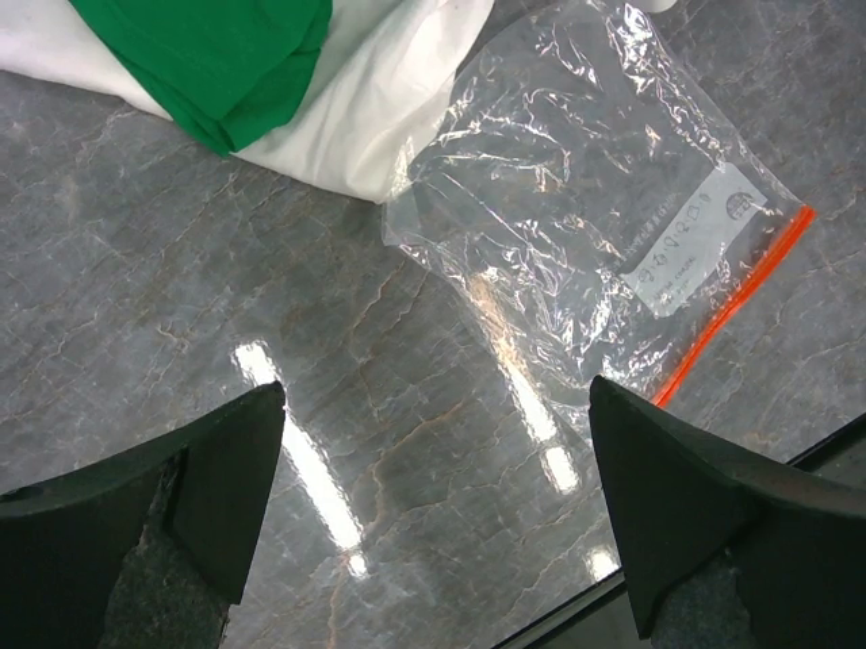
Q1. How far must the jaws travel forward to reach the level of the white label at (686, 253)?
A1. I'd say 9.0 inches.

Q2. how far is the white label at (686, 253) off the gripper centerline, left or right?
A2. 7.7 inches right, more or less.

